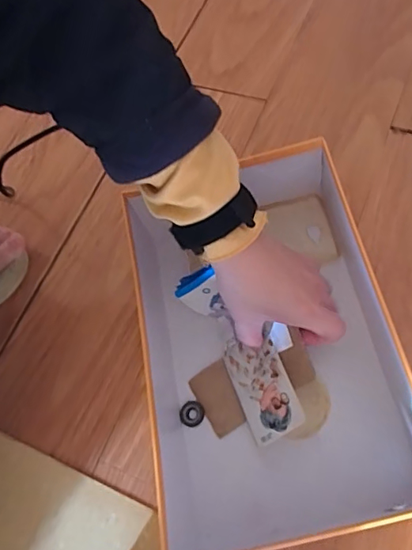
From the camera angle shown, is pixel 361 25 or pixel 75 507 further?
pixel 361 25

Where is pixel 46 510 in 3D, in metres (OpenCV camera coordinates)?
(-0.134, 0.196, 0.427)

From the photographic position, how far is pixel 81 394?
1.511 ft

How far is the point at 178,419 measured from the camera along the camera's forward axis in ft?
1.396

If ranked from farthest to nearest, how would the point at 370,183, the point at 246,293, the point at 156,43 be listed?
the point at 370,183 → the point at 246,293 → the point at 156,43

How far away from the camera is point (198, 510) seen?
0.385m

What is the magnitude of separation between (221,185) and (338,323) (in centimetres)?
14.2

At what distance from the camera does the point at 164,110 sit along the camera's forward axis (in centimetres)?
27.3

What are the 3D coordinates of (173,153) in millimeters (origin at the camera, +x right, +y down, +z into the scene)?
(-19, -74, 283)

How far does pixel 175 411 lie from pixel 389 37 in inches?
18.59

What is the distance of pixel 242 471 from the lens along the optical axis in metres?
0.399

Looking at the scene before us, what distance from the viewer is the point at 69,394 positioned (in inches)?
18.24

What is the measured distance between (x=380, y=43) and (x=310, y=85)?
0.096 metres

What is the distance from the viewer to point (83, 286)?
1.677 ft

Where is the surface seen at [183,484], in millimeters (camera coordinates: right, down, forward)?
(-18, 167, 398)

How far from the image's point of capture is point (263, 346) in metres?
0.397

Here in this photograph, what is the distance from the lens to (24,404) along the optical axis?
470 mm

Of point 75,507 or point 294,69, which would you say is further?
point 294,69

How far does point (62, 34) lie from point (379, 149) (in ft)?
1.184

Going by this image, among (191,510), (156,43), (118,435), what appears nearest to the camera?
(156,43)

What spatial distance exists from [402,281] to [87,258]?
12.67 inches

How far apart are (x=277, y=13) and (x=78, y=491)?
585mm

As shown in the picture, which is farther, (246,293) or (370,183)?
(370,183)
